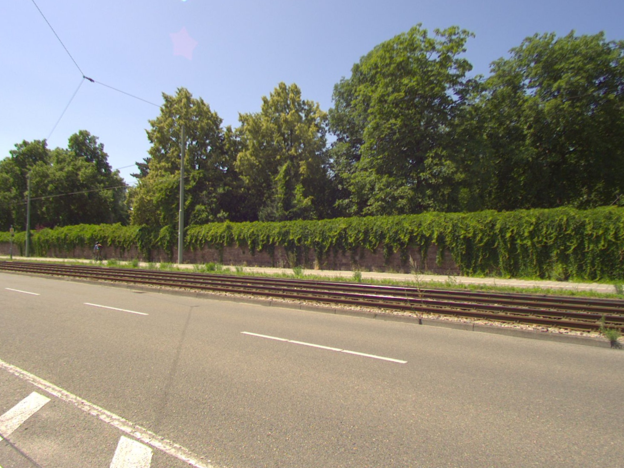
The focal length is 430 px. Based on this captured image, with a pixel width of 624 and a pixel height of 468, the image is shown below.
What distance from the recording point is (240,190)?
36086 millimetres

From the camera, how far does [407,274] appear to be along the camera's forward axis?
22031 mm

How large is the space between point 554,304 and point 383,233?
37.8 feet

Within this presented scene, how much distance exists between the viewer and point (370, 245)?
23.1 m

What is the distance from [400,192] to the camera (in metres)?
23.5

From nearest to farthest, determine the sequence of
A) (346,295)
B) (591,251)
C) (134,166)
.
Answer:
(346,295)
(591,251)
(134,166)

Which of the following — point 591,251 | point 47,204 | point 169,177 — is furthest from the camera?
point 47,204

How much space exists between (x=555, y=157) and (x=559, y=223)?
733 cm

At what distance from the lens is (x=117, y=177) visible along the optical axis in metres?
66.3

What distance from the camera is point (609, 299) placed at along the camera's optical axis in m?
12.7

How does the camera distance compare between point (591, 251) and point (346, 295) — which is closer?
point (346, 295)

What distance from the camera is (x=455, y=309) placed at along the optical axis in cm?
1127

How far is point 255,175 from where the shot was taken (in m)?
35.1

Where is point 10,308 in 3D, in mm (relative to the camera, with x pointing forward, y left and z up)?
(9889, 7394, -1767)

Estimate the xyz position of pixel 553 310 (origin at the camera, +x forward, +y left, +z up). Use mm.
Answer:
(11247, -6063, -1882)

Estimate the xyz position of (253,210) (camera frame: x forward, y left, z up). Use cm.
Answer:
(3645, 504, 197)

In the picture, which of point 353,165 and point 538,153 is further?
point 353,165

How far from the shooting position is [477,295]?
45.7ft

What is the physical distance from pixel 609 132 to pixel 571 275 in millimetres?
11871

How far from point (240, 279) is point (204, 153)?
23585 mm

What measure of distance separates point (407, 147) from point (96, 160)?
51.3m

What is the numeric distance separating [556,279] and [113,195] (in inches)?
2370

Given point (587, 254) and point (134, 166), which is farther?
point (134, 166)
